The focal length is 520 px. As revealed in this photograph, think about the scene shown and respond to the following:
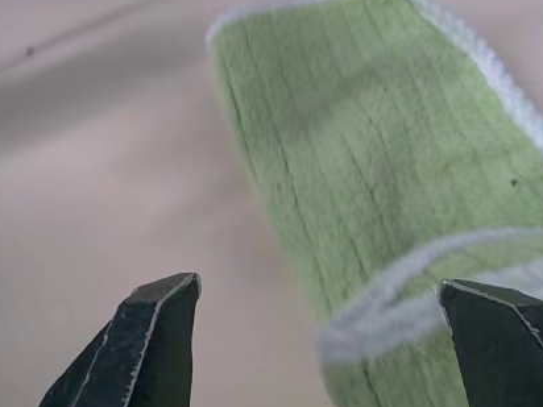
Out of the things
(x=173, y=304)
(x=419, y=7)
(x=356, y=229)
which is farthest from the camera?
(x=419, y=7)

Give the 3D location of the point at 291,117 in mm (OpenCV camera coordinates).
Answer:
(9, -39, 240)

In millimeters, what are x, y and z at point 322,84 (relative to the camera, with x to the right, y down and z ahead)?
(24, -56, 249)

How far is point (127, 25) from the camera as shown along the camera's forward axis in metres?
0.33

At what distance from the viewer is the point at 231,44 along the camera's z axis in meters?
0.28

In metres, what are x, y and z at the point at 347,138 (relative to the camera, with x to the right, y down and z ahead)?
(0.033, -0.028, 0.226)

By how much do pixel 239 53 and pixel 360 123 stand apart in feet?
0.27

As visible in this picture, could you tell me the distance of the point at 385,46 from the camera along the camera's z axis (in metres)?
0.26

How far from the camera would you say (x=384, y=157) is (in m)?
0.22

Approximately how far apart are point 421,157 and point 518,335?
149 millimetres

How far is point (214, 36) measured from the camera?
290 millimetres

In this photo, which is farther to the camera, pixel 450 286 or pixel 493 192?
pixel 493 192

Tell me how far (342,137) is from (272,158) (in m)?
0.03

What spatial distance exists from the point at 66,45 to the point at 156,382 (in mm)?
316

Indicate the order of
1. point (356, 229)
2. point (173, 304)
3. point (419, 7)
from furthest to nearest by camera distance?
point (419, 7) > point (356, 229) > point (173, 304)

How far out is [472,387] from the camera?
8.8 cm

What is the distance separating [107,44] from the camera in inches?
12.85

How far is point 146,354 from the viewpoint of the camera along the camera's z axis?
6.7cm

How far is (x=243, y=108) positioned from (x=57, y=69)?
0.466 feet

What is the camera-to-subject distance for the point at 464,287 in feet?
0.32

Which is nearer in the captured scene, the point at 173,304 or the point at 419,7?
the point at 173,304

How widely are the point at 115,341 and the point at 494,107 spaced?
0.21 m
